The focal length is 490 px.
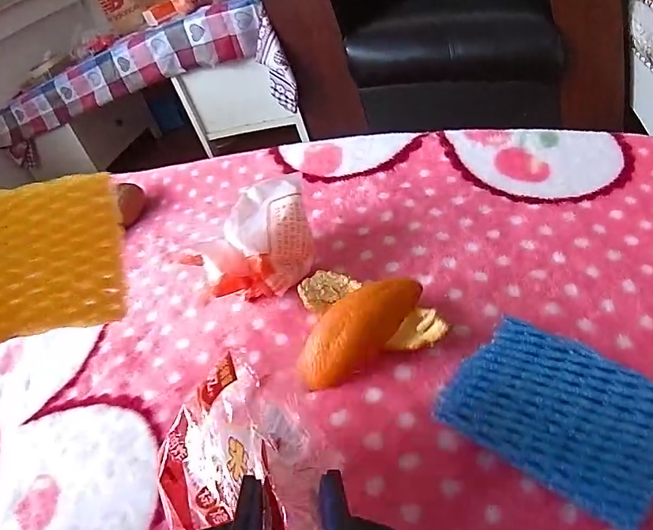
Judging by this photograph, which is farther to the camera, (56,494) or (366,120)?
(366,120)

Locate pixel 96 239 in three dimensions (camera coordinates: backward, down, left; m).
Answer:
(-0.145, -0.011, 0.073)

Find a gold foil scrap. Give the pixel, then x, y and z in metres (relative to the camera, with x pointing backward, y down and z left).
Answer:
(326, 290), at (-0.226, 0.012, 0.000)

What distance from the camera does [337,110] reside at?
52.72 inches

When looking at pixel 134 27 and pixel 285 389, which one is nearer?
pixel 285 389

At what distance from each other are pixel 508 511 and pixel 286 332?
13.0cm

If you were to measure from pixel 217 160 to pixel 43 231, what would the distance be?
23.7 centimetres

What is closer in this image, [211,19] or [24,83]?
[211,19]

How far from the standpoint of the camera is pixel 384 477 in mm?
159

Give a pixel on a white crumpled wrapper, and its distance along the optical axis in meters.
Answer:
(273,234), 0.229 meters

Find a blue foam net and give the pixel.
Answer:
(564,423)

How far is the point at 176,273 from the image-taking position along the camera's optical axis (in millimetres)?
288

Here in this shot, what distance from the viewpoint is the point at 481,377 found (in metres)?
0.170

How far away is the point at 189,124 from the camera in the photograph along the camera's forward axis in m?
2.033

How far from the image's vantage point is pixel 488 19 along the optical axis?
1.080 metres

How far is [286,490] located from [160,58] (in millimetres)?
1514

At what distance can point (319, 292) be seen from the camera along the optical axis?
225 mm

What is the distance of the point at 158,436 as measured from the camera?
0.197 meters

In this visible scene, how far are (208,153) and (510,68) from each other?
3.372 feet

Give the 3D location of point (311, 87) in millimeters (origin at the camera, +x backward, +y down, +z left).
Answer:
(-1304, -502, 34)
